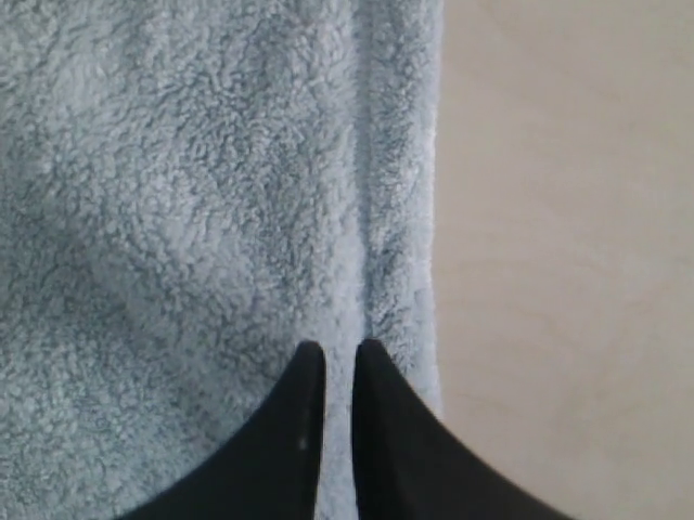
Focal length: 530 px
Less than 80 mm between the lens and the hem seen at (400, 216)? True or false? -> False.
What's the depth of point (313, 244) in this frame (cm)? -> Around 13 cm.
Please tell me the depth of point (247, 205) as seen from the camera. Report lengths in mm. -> Around 130 mm.
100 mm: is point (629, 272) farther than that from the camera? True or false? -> True.
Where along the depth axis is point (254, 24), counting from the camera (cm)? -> Around 13 cm.
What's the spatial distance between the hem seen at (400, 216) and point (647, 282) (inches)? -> Around 3 in.
